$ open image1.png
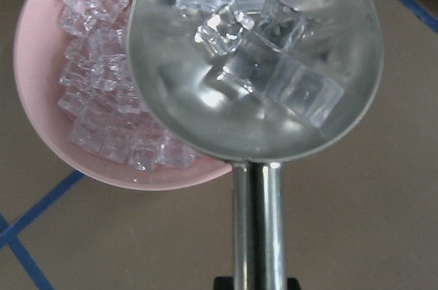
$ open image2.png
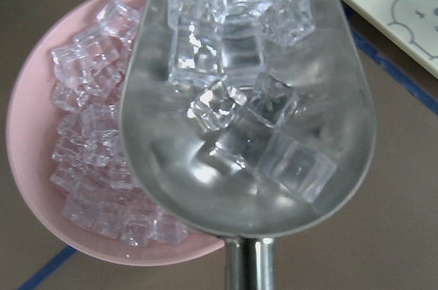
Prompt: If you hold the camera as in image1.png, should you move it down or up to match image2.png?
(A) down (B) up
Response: (B)

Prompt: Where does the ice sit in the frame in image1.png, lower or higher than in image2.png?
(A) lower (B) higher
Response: (B)

